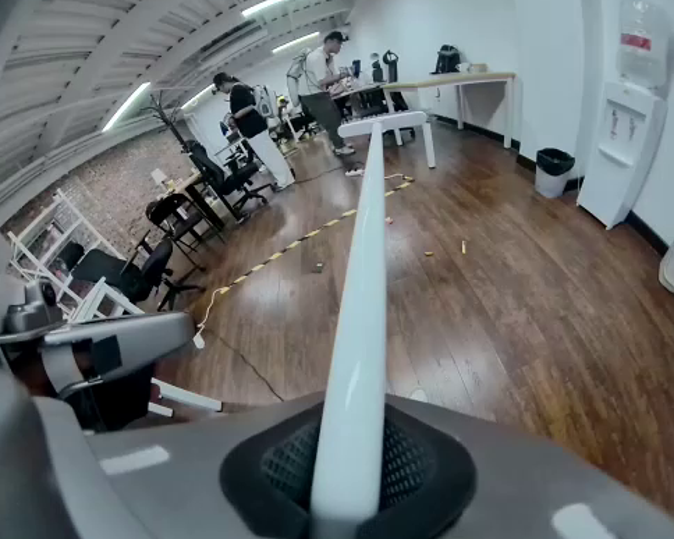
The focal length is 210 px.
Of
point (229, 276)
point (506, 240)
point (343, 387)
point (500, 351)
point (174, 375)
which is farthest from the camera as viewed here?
point (229, 276)

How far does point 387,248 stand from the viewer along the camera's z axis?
4.166 ft

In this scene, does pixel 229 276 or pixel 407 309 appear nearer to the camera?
pixel 407 309

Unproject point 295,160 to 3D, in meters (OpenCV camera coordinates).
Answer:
(-0.758, -1.961, 3.605)

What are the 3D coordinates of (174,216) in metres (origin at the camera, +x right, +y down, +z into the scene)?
(-2.266, -0.763, 2.564)

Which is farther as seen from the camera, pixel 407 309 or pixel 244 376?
pixel 244 376

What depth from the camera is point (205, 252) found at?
2417mm

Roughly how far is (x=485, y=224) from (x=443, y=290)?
22.21 inches

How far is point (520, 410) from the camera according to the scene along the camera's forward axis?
1.601 feet

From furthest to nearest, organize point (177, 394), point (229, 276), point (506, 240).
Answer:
1. point (229, 276)
2. point (506, 240)
3. point (177, 394)

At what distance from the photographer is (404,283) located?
1.054 m

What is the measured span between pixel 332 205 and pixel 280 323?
118.3cm

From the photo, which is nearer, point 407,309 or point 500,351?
point 500,351

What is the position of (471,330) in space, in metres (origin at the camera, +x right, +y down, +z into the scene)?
(0.568, 0.255, 0.760)

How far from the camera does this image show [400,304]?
3.227ft

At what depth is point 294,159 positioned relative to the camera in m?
3.715

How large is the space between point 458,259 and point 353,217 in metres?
0.892

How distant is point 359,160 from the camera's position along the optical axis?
8.081 ft

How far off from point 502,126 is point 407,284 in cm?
215.1

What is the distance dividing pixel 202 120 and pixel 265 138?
5145 millimetres

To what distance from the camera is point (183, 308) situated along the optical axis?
5.900 ft

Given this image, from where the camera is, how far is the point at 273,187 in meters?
2.793

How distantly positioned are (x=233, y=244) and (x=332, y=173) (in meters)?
1.415
